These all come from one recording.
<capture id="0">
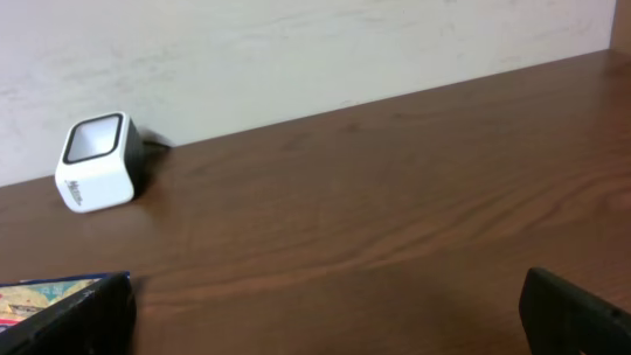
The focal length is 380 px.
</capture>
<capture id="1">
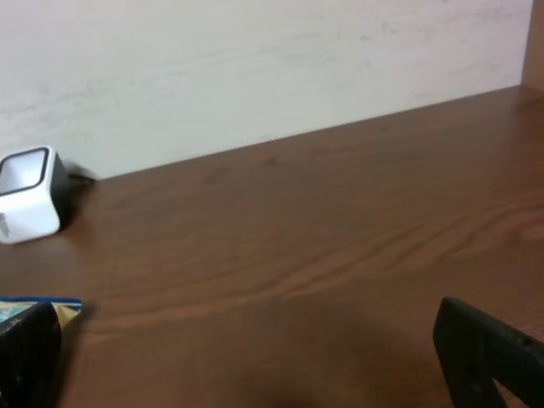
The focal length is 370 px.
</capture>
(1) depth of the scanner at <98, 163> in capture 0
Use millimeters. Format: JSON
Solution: {"estimate_mm": 450}
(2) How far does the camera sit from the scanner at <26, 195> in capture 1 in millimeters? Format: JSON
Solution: {"estimate_mm": 422}
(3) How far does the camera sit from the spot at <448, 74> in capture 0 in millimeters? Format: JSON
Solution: {"estimate_mm": 562}
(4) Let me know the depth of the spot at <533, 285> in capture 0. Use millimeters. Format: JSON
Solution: {"estimate_mm": 89}
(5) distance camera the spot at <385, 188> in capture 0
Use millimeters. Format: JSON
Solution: {"estimate_mm": 391}
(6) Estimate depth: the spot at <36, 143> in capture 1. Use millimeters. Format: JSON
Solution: {"estimate_mm": 518}
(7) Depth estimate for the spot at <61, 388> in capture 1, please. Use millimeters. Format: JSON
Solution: {"estimate_mm": 264}
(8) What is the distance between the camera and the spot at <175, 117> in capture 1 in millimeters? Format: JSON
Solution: {"estimate_mm": 535}
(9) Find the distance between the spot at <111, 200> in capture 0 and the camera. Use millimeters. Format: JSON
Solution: {"estimate_mm": 465}
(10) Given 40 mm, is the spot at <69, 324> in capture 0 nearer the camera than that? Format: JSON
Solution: {"estimate": false}
